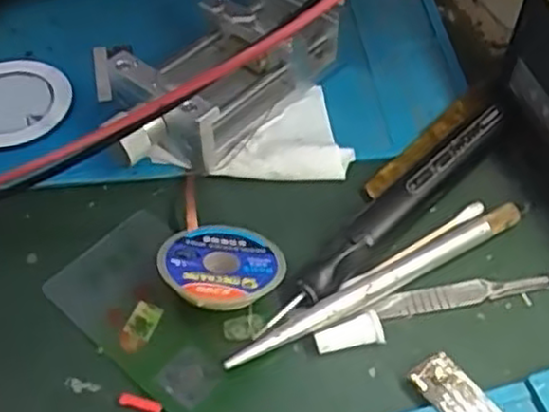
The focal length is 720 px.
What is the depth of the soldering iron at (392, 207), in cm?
27.2
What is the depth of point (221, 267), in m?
0.258
